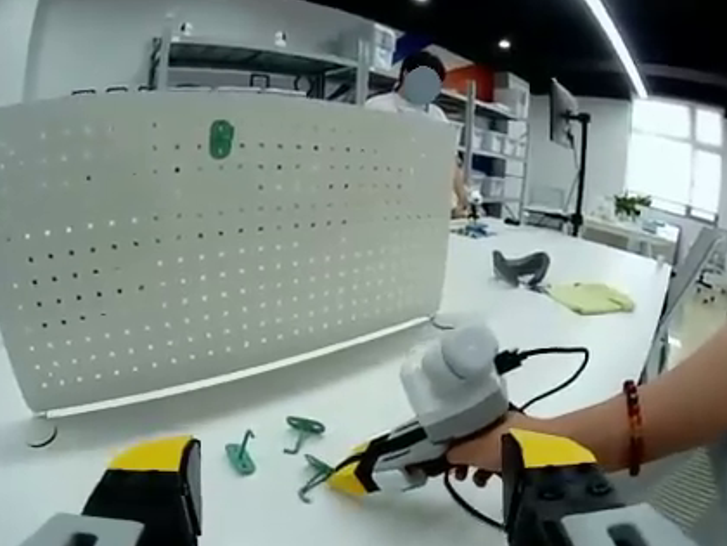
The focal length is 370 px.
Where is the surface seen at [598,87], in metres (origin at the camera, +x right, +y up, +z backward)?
(3.626, 2.787, -4.215)

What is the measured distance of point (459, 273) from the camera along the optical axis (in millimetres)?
1021

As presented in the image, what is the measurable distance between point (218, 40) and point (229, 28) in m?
0.718

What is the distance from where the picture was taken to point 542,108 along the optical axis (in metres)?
4.871

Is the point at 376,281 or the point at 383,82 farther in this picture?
the point at 383,82

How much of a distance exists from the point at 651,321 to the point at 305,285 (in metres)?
0.859

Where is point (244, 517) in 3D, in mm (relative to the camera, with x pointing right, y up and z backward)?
(-104, -221, -264)

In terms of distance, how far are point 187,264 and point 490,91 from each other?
5115mm

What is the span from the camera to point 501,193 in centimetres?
452.9

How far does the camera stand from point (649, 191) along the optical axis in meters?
4.088

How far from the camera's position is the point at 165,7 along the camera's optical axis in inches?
76.37

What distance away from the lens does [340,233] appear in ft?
1.707

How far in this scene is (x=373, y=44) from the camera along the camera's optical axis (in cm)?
262.6

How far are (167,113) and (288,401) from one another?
373mm

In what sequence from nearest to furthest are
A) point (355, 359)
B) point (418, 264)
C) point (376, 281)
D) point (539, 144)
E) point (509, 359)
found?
point (509, 359) < point (355, 359) < point (376, 281) < point (418, 264) < point (539, 144)

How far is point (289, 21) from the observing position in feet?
8.626

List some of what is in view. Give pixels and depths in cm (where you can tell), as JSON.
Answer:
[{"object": "yellow cloth", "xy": [587, 295], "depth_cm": 85.7}, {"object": "hook", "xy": [317, 479], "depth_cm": 32.0}, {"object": "white pegboard mounting plate", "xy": [196, 252], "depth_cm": 39.7}, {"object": "black cable", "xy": [511, 361]}]

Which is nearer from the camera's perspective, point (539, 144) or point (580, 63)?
point (580, 63)
